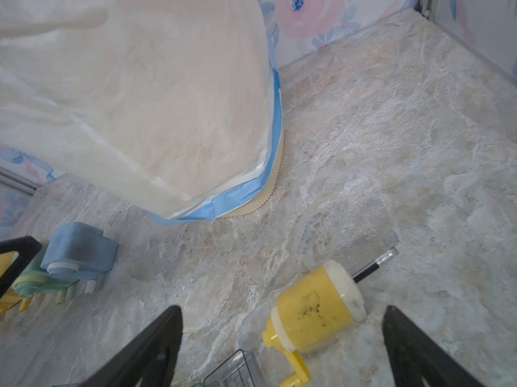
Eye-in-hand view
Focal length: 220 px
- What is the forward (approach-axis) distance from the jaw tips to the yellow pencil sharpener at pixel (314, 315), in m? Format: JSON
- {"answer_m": 0.048}
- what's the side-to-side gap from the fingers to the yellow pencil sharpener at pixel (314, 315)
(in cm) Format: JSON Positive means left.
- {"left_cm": -2.1}
